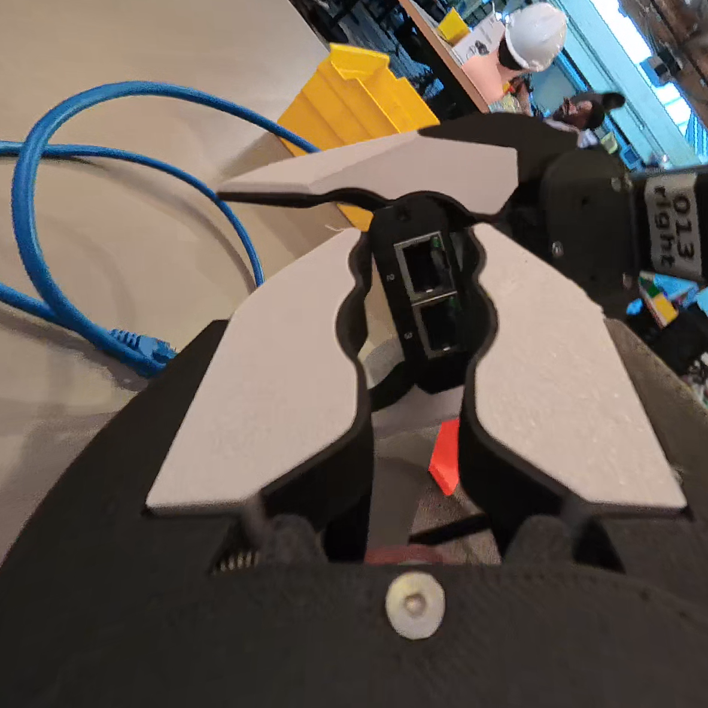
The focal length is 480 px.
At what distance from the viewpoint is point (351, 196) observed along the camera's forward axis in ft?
0.474

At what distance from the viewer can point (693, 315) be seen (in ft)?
7.448

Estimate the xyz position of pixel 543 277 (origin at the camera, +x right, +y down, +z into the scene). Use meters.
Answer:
(0.041, -0.017, 0.097)

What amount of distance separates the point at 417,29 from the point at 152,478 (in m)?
2.034

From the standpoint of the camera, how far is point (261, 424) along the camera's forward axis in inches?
3.07

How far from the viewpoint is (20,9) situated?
29.6 centimetres

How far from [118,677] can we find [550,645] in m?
0.040

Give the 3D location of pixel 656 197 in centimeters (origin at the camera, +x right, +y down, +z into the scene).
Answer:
(11.9, -6.2, 16.5)

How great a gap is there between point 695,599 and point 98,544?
0.069 meters

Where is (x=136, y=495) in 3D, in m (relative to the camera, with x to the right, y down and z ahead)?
(-0.027, 0.017, 0.072)

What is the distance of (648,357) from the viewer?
0.078 meters

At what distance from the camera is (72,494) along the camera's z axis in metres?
0.073

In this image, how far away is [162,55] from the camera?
38.4 centimetres

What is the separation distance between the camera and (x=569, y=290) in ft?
0.307

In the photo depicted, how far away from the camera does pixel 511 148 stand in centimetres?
15.8
